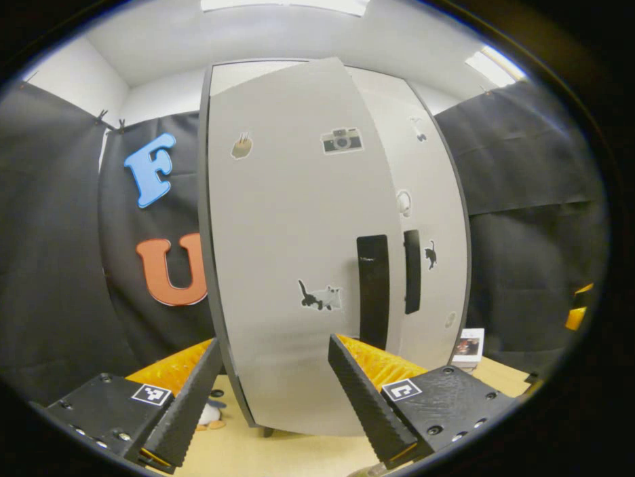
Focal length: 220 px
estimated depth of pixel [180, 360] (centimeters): 8.1
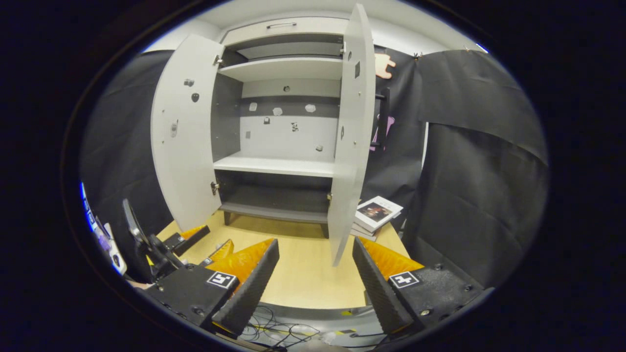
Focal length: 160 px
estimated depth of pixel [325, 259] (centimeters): 54.6
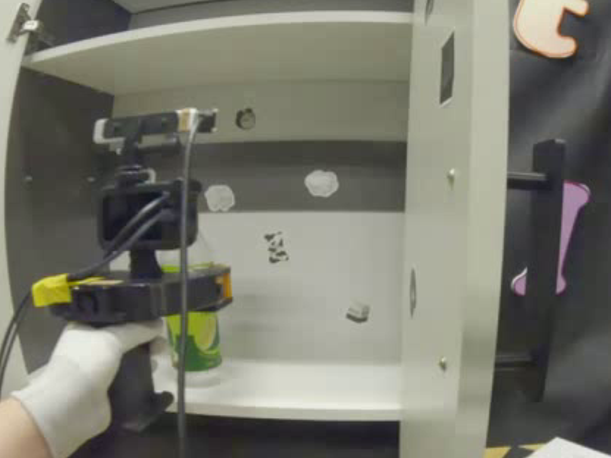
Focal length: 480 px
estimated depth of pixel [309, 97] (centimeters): 68.9
